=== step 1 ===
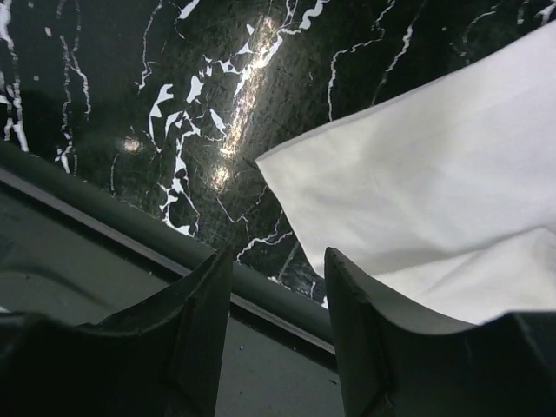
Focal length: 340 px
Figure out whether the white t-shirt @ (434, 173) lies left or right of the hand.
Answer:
right
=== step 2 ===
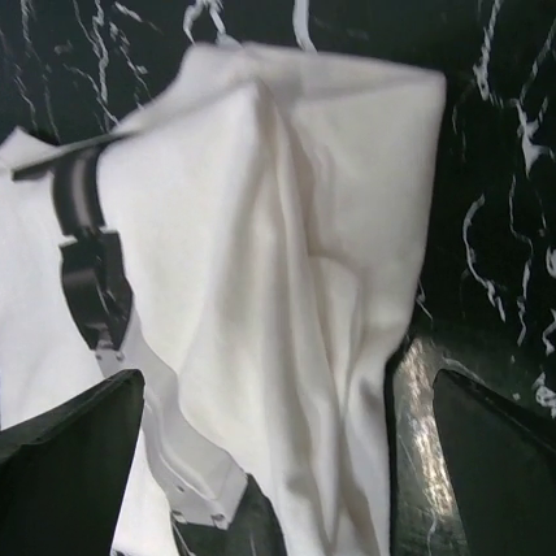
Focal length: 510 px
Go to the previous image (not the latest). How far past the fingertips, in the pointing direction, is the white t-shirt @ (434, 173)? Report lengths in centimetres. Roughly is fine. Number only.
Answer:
4
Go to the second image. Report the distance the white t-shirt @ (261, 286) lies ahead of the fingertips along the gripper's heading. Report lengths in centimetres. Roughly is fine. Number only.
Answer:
5
